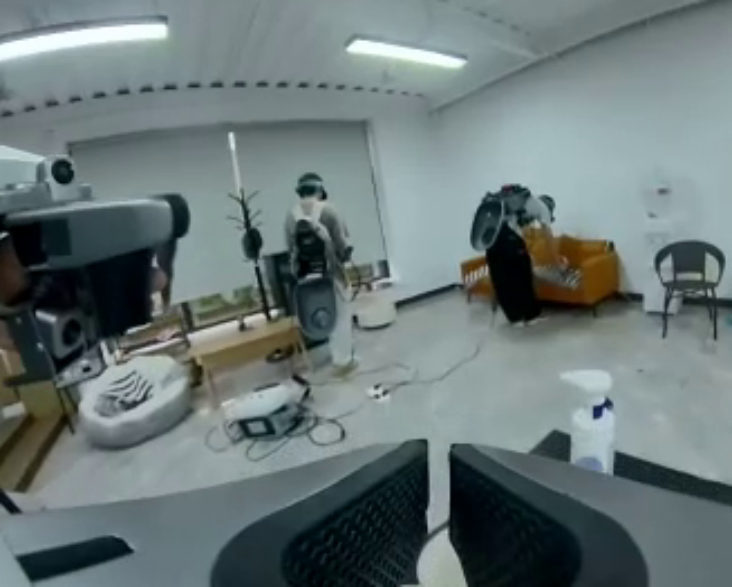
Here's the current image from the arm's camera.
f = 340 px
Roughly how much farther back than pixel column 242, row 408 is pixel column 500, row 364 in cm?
31 cm.

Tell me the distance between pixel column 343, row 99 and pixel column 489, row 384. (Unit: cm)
369 cm.

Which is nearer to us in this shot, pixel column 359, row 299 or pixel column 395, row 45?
Pixel column 395, row 45.

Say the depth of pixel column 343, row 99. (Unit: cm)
390 cm.

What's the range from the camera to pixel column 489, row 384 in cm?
209 cm.

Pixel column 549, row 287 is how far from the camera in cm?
294 cm.

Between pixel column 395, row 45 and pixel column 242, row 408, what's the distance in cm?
274 cm.

